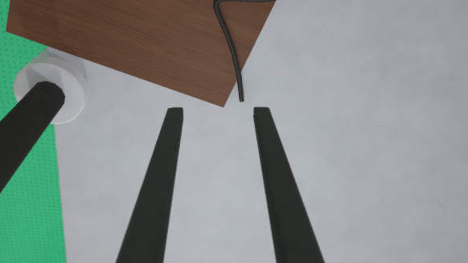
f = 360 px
forward gap from the jaw tips along the gripper's pointing direction to point x=118, y=98 ... 0.283 meters.
measured fingertip distance to point x=103, y=61 ... 0.332 meters.
lateral move to align with point x=118, y=98 ... Left: 0.131 meters.
